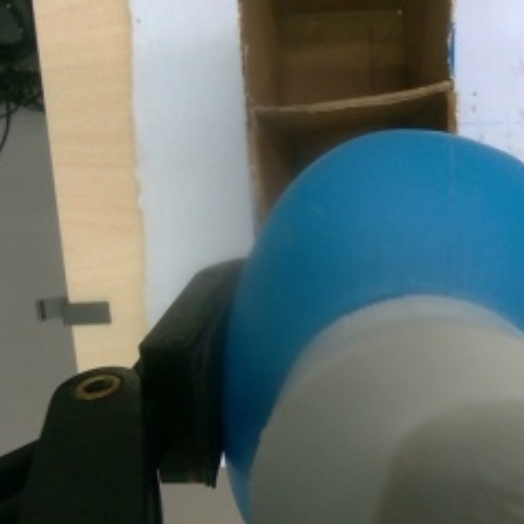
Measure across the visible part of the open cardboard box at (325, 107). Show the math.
Real span ≈ 9.8 cm
Edges: (247, 112), (451, 101)
Apparent span = √((451 - 247)² + (112 - 101)²) = 204 px
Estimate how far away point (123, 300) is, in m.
0.438
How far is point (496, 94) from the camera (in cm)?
38.0
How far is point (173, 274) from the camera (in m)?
0.421
